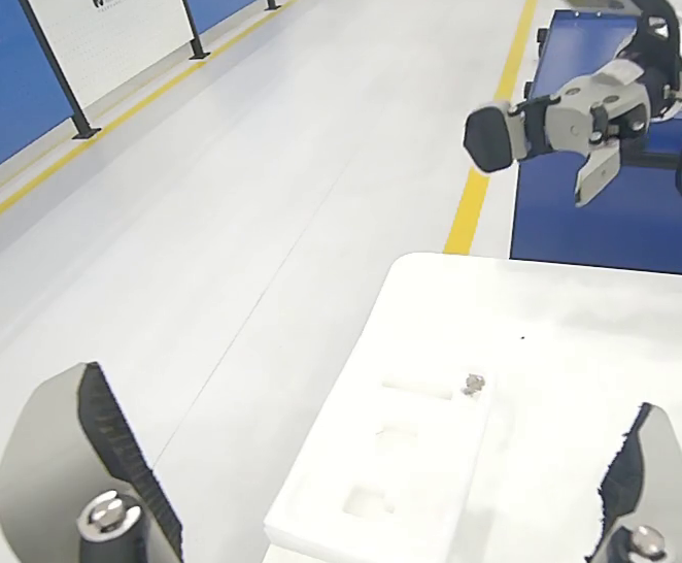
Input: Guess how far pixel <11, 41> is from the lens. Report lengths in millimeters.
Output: It's 2989 millimeters away.
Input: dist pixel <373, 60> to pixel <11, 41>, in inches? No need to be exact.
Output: Looks like 86 inches.
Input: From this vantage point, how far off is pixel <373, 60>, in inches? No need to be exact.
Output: 148 inches or so.
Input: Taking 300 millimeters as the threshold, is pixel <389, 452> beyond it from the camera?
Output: yes
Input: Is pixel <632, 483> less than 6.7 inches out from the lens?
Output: yes
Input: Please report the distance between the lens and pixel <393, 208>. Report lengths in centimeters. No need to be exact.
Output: The depth is 222 centimeters.
